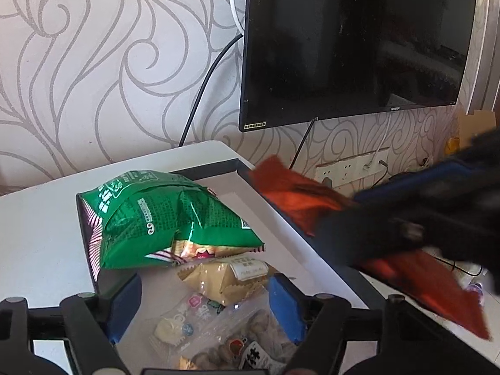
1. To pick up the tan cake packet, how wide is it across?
Around 3.2 centimeters, I'd say.
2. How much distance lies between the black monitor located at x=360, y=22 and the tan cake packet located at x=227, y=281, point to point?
It's about 55.6 centimeters.
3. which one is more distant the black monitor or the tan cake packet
The black monitor is the farther one.
